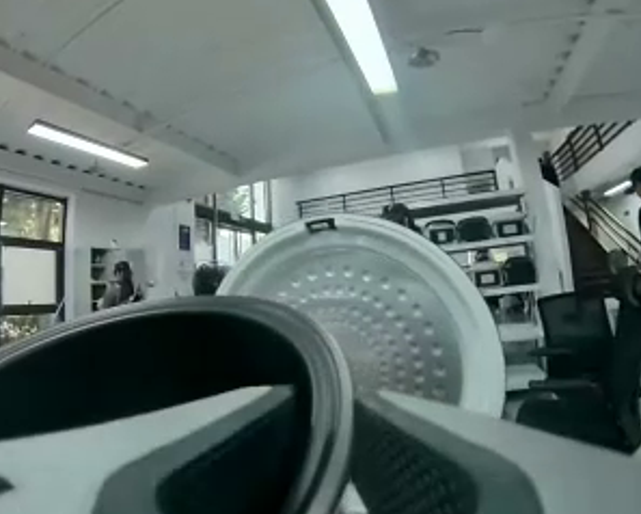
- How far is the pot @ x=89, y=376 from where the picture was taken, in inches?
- 6.6 in.
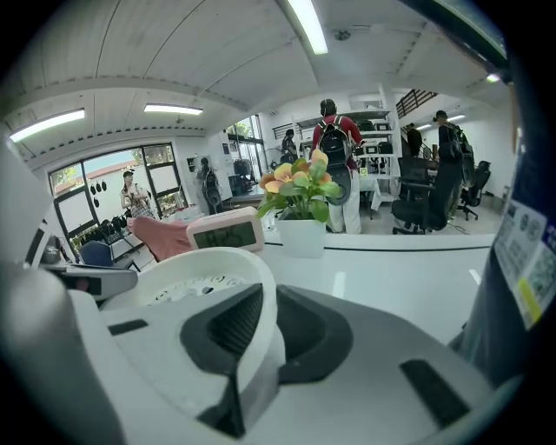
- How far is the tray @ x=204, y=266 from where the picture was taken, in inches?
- 6.4 in.
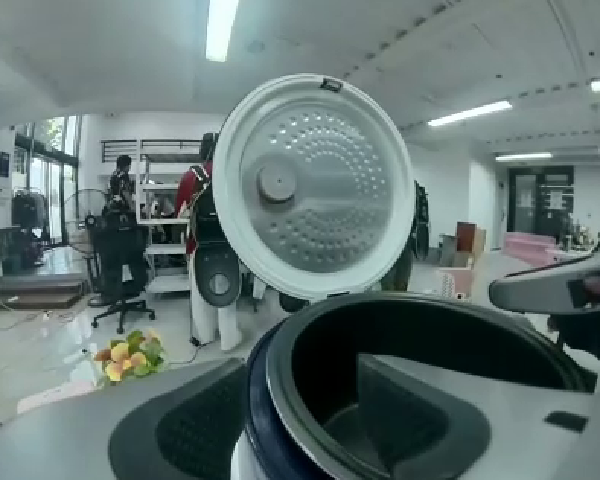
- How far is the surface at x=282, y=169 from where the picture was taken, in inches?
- 9.4 in.
